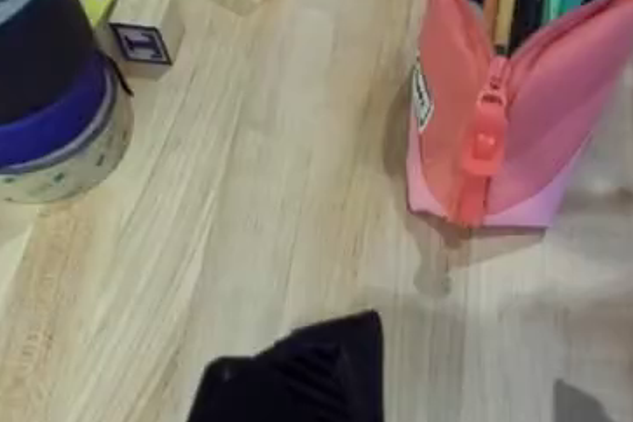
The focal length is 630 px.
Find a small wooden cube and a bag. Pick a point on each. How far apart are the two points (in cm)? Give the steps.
Small wooden cube: pixel (147, 23), depth ~ 35.5 cm
Bag: pixel (508, 110), depth ~ 27.0 cm
Difference across the image ~ 19.8 cm
Depth difference = 35.5 - 27.0 = 8.5 cm
Distance = sqrt(difference across the image**2 + depth difference**2) = sqrt(19.8**2 + 8.5**2) = 21.5 cm
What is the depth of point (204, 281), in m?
0.322
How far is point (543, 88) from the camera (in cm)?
27.8
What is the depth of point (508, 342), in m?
0.313
